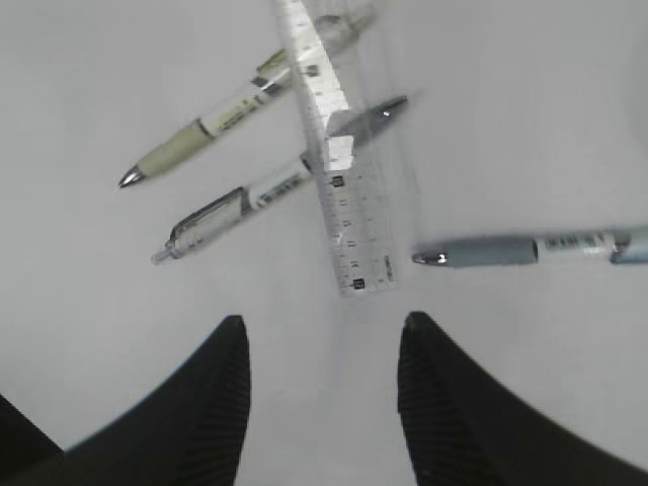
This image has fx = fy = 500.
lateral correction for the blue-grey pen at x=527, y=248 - right
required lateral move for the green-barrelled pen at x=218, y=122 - left
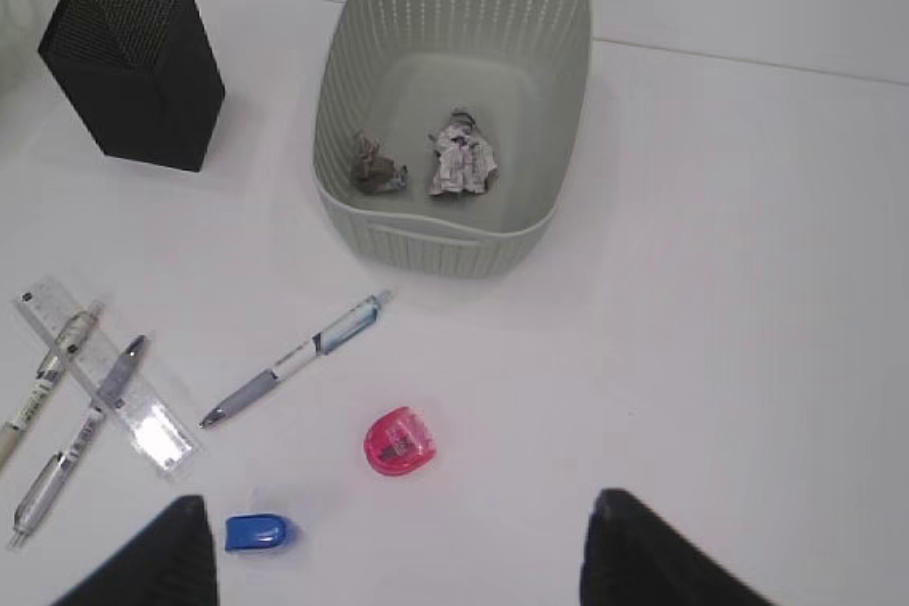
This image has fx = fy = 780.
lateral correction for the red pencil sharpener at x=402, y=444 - right
